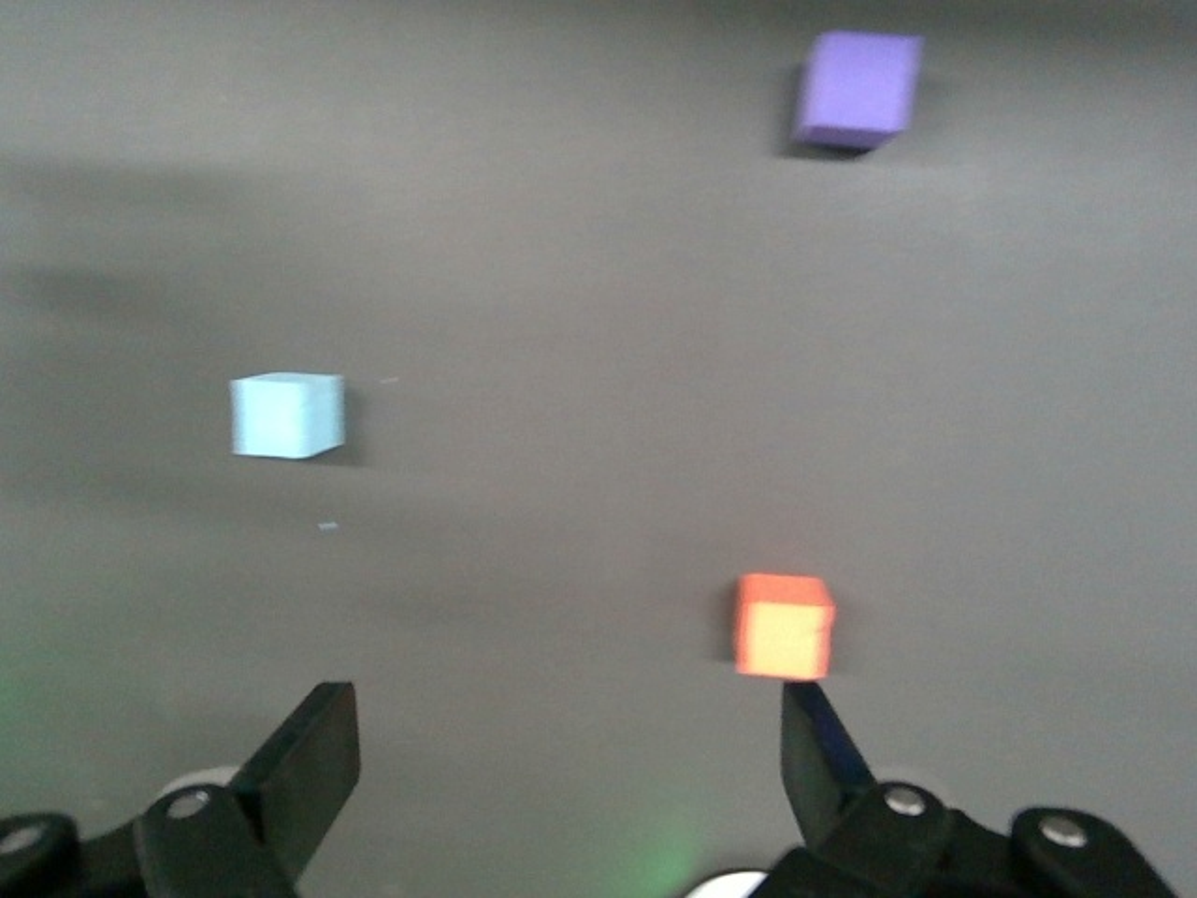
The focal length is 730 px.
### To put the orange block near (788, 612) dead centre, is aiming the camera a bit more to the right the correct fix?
yes

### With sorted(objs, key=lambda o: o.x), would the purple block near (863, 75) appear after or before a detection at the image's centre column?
after

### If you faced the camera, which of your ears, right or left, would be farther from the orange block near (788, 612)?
right

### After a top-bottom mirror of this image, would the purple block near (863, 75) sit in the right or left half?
right

